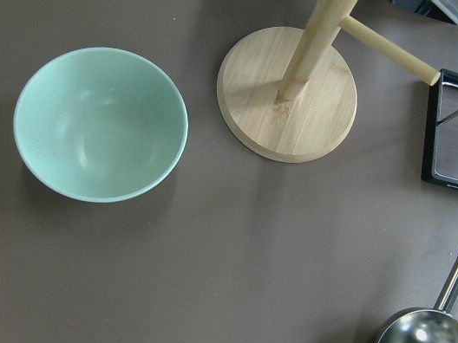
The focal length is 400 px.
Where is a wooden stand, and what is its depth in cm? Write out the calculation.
Position in the image: (287, 94)
Endpoints: (285, 27), (350, 125)
Size in the image = √((350 − 285)² + (125 − 27)²) = 118 px
Physical size ≈ 12.7 cm
Depth = focal length × physical size / size in the image = 400 × 12.7 / 118 = 43.1 cm
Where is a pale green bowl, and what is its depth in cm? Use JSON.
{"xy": [101, 119], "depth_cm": 37.3}
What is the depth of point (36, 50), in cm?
38.6
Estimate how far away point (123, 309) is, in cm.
35.4
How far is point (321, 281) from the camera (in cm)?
39.4
